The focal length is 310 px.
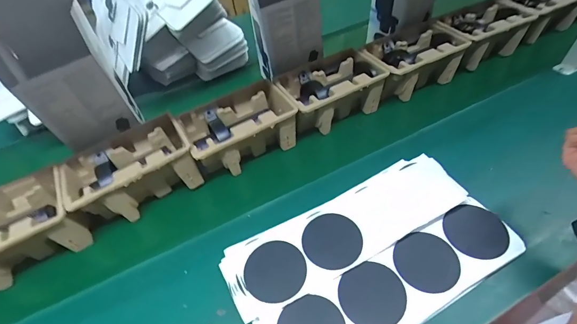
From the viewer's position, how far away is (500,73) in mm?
845

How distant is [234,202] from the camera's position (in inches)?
27.14

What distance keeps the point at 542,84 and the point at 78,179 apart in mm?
1059

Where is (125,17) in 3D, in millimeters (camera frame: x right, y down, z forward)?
(-427, -377, 816)

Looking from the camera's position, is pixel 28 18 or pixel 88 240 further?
pixel 28 18

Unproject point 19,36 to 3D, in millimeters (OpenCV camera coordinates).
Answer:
(-1008, -470, 1176)

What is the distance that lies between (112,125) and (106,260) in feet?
0.944

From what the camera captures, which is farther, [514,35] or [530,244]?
[514,35]

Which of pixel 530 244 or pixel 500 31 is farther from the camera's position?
pixel 500 31

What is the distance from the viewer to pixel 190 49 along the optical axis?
0.888 m

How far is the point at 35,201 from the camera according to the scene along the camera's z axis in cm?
56.2

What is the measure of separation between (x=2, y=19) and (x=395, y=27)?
4.522ft

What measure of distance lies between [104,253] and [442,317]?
610mm

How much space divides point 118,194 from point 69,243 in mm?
125

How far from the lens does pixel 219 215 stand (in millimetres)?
688

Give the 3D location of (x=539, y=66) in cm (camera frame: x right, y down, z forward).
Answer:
(72.2, -27.6, 87.3)

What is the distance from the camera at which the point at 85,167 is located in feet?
1.971

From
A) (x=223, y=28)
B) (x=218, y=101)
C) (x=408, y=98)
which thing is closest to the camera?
(x=218, y=101)

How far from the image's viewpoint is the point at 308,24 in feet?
2.408

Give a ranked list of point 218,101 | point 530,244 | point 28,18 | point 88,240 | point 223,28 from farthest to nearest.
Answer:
point 28,18 > point 223,28 > point 218,101 > point 88,240 > point 530,244

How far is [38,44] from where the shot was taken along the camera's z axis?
3.895ft

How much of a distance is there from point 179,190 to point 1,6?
112.4 centimetres

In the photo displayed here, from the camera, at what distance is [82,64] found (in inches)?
23.50
